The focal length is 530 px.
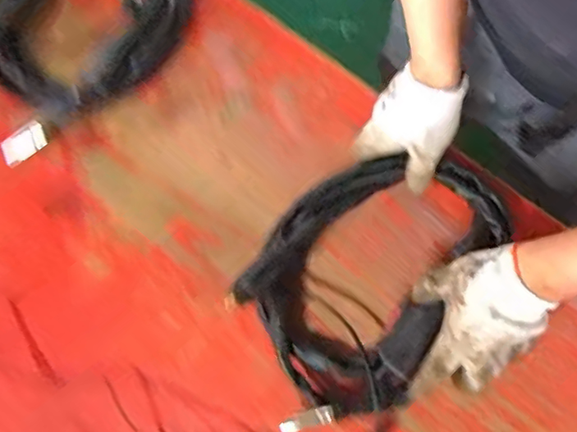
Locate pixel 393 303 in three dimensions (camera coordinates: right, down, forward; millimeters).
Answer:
(116, 95, 584)

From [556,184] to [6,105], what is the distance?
0.67m

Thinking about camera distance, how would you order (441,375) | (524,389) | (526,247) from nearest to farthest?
(526,247) < (441,375) < (524,389)

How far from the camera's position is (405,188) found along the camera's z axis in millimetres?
597

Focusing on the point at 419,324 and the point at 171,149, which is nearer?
the point at 419,324

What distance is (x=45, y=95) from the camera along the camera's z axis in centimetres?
67.6

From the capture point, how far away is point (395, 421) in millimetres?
569

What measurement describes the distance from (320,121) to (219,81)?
0.14m

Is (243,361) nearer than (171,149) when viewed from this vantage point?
Yes

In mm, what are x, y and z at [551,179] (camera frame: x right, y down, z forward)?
(307, -41, 587)

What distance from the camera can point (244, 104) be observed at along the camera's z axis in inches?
26.30

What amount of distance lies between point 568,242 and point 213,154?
16.02 inches

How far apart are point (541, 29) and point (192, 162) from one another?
1.359ft

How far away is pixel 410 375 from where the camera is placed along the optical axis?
544mm

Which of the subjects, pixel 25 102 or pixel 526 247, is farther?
pixel 25 102

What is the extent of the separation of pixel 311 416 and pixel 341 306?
0.11 meters

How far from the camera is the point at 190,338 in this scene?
23.75 inches

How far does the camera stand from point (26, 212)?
0.67 meters

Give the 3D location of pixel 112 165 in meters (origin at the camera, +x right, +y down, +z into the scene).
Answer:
(-0.208, -0.062, 0.664)

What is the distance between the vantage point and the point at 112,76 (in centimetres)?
67.8

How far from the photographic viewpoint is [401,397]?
1.817ft

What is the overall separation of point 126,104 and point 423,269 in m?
0.41

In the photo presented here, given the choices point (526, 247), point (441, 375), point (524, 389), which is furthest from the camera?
point (524, 389)
